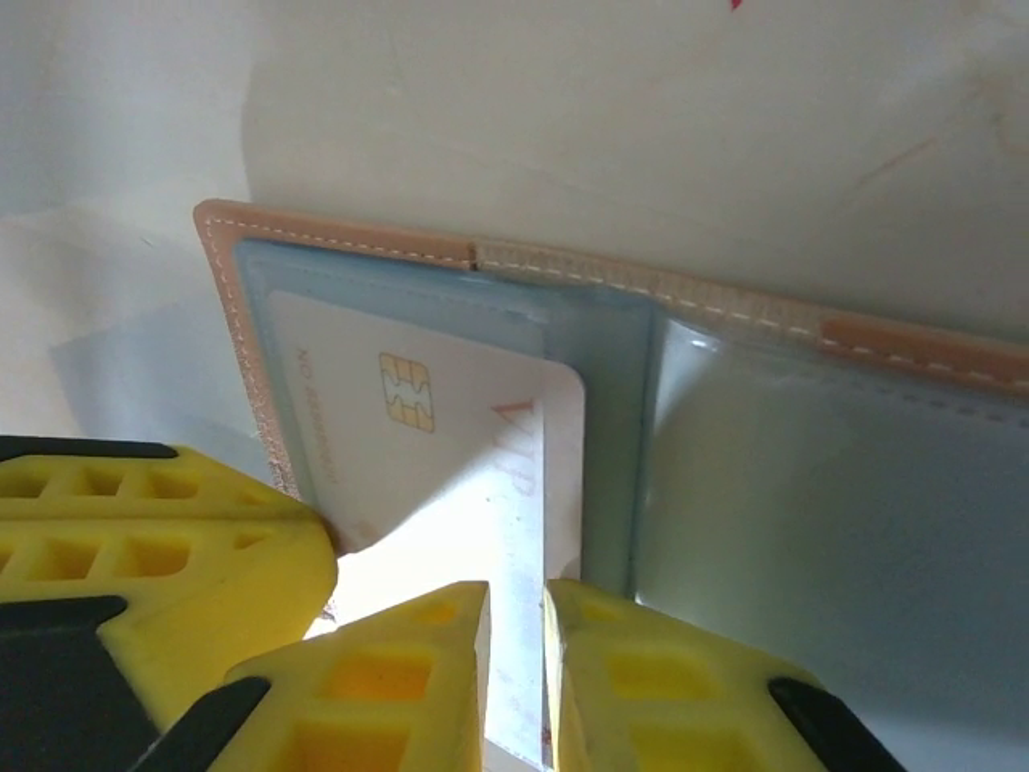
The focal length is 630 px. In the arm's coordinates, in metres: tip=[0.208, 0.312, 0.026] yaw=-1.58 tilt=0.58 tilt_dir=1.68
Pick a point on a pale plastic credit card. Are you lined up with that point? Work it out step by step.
Pale plastic credit card: at (410, 427)
Going straight down, the gripper lands at: (537, 591)
Offset right in the picture ≈ -0.022 m
Offset up in the picture ≈ 0.023 m
Picture right, in the arm's axes = (cos(yaw), sin(yaw)) = (cos(-1.58), sin(-1.58)) = (-0.009, -1.000)
Picture up, in the arm's axes = (-sin(yaw), cos(yaw)) = (1.000, -0.009)
Move = offset right × picture right + offset up × picture up = -0.022 × (-0.009, -1.000) + 0.023 × (1.000, -0.009) = (0.023, 0.022) m
Goal = tip + move = (0.208, 0.312) + (0.023, 0.022) = (0.231, 0.334) m
Length of the move = √(0.023² + 0.022²) = 0.032 m
Lined up (within 0.02 m)? 0.032 ≥ 0.02, so no
